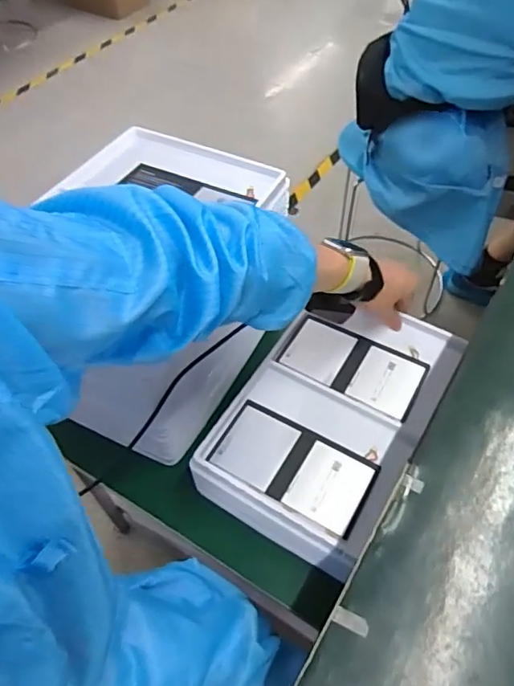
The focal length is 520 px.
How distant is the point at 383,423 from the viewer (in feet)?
2.015

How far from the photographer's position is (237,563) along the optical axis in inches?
23.83

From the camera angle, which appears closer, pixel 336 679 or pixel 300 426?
pixel 336 679

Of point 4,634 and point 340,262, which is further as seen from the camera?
point 340,262

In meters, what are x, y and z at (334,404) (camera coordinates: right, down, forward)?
(0.095, 0.075, 0.633)

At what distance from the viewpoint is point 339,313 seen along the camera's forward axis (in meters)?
0.623

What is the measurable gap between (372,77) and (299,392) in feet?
2.600

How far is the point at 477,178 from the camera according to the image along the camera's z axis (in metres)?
0.945

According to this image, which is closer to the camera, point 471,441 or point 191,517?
point 471,441

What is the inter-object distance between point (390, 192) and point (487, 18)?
0.377 meters

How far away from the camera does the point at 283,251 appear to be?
1.487 feet

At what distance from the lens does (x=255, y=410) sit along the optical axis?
632 millimetres

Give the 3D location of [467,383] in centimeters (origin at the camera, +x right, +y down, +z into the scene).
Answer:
(18.7, 3.6, 46.2)

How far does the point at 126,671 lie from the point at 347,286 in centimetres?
41.3

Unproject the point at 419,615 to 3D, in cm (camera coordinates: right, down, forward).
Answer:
(10.9, 18.2, 34.6)

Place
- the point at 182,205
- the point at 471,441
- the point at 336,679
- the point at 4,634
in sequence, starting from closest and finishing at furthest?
the point at 4,634 → the point at 336,679 → the point at 182,205 → the point at 471,441

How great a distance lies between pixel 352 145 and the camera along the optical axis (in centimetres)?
125.6

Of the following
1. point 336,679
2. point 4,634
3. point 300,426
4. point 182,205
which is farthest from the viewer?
point 300,426

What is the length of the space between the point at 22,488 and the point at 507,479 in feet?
1.125

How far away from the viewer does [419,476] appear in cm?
40.8

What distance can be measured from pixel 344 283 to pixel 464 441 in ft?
0.693

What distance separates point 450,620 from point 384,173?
3.118 feet

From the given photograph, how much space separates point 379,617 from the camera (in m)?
0.347
